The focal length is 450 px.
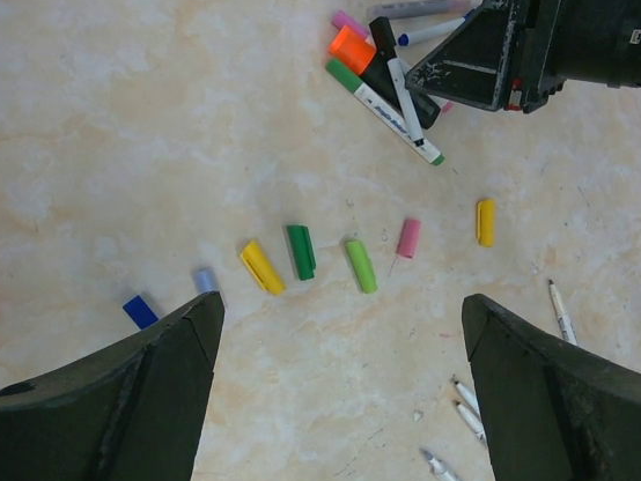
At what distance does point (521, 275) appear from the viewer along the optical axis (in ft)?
1.317

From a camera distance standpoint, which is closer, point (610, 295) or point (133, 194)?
point (133, 194)

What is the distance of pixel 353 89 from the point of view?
0.360 meters

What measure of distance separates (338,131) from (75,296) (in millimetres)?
219

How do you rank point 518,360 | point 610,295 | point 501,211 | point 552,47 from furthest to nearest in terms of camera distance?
point 610,295, point 501,211, point 552,47, point 518,360

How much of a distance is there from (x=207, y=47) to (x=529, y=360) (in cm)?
31.7

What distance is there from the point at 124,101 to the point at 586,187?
42.1 cm

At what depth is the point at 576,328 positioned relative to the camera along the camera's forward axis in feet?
1.367

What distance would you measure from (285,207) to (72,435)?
0.275 metres

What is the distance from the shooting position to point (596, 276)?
16.99 inches

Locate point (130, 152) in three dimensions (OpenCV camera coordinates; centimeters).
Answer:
(-12.7, -5.9, 30.8)

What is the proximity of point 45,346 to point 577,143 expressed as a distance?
485 mm

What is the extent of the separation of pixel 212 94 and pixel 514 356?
29.1 centimetres

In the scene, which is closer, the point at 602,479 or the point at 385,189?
the point at 602,479

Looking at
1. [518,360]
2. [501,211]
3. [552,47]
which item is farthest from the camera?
[501,211]

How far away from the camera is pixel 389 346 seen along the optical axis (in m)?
0.353

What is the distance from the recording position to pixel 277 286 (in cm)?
32.0

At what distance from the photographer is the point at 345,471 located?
0.330 meters

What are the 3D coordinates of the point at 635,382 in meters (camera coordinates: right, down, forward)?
(0.056, 0.025, 0.077)

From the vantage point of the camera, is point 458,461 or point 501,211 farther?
point 501,211

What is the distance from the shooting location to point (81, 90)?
303 millimetres

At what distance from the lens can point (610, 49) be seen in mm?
244

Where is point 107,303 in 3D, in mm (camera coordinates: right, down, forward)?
(-136, 40, 293)
